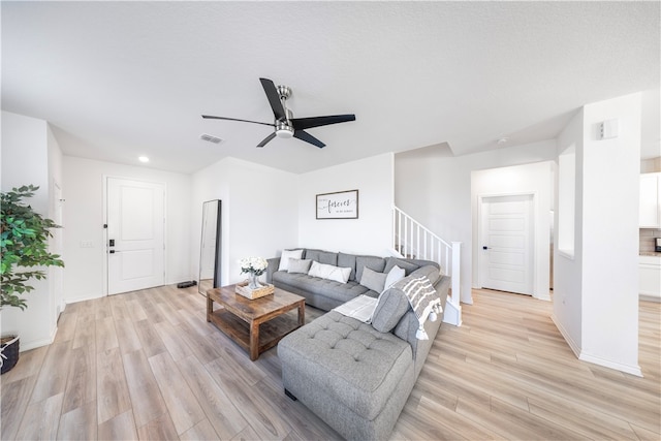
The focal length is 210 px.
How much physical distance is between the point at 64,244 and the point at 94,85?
3291 millimetres

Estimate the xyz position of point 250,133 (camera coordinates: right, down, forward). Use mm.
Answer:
(-1016, -1101, 2695)

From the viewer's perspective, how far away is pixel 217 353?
2.21 meters

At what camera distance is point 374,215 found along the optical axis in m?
3.69

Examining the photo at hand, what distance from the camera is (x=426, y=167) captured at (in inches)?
163

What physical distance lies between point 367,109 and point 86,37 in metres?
2.06

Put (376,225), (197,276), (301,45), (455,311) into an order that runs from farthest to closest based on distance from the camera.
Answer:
(197,276) → (376,225) → (455,311) → (301,45)

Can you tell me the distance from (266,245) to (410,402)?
335cm

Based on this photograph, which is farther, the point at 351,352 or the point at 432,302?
the point at 432,302

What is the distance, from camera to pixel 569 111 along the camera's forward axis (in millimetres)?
2197

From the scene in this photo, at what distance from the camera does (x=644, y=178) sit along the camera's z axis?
351 centimetres

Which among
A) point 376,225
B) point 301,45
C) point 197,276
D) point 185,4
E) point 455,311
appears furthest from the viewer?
point 197,276

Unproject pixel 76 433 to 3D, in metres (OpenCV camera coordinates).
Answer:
(-1.65, 1.39, 1.38)

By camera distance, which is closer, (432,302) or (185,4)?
(185,4)

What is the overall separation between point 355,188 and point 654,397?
3.63 metres

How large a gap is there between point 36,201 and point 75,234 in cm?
173

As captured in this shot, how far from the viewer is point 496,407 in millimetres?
1566

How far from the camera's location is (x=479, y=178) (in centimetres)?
427

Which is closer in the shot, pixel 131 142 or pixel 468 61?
pixel 468 61

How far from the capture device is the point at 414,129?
261cm

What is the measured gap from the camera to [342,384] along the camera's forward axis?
4.13 feet

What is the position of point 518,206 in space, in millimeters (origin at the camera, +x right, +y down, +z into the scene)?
(3537, -271, 3984)

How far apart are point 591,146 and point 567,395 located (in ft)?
7.35
